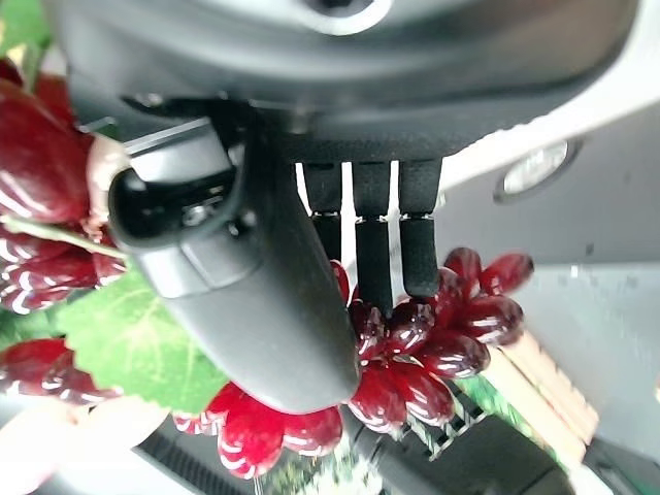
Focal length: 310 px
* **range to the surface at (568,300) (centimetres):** 45.2
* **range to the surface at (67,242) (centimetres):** 10.8
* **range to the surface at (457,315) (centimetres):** 13.7
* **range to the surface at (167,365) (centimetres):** 9.9
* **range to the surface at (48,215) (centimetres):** 10.2
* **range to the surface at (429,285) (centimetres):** 13.4
